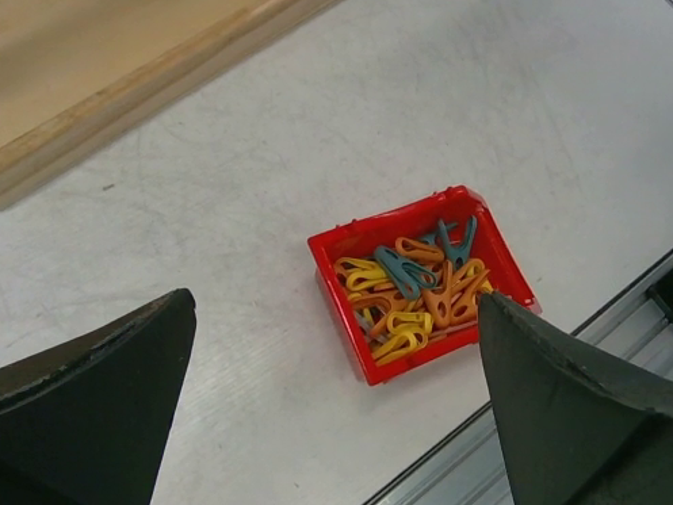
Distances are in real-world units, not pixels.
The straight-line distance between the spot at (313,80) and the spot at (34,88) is 26.3 cm.
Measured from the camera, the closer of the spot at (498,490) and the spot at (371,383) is the spot at (371,383).
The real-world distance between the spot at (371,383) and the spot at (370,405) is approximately 8.1 cm.
